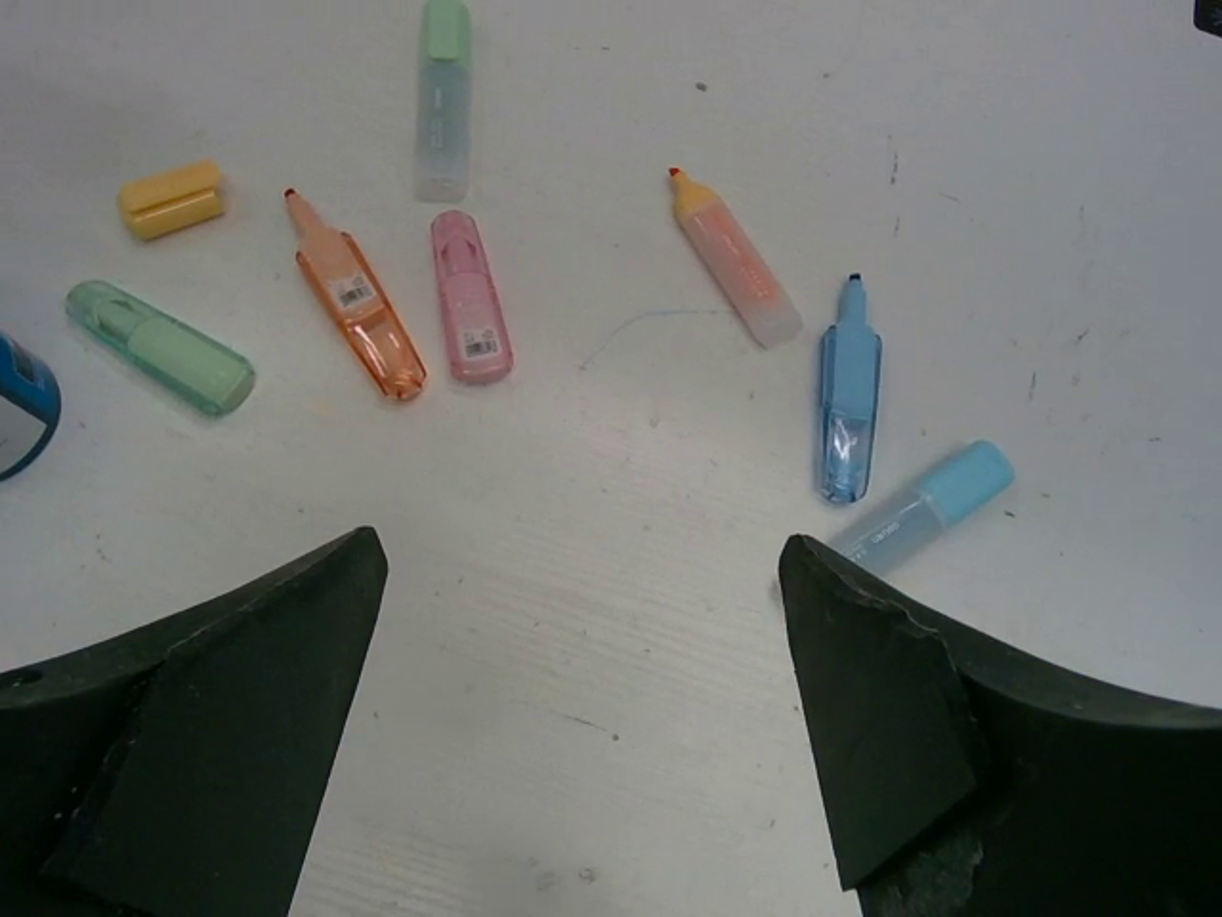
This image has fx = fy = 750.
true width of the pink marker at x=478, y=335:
2.3 cm
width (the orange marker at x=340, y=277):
2.3 cm
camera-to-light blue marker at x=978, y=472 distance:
32.1 cm
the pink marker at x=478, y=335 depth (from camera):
31.9 cm
